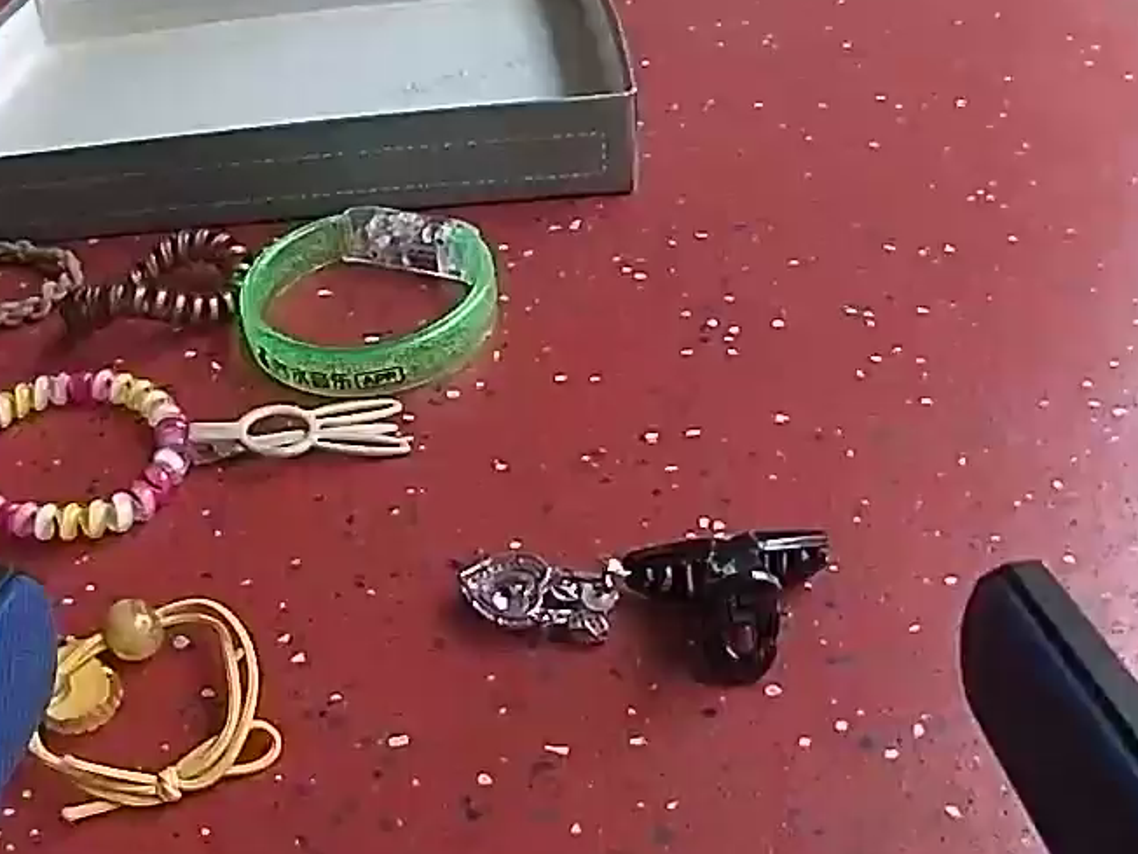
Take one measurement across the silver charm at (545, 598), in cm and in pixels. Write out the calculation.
True size ≈ 3.4 cm
Edges: (457, 578), (612, 614)
Size in pixels = sqrt((612 - 457)^2 + (614 - 578)^2) = 159 px
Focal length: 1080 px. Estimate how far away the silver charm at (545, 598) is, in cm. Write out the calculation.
Depth = focal length * true size / size in pixels = 1080 * 3.4 / 159 = 23.1 cm
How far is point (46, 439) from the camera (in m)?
0.28
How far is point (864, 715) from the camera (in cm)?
19.0
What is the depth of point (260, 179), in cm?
35.2
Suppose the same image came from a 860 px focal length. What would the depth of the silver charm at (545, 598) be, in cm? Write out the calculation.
Depth = focal length * true size / size in pixels = 860 * 3.4 / 159 = 18.4 cm
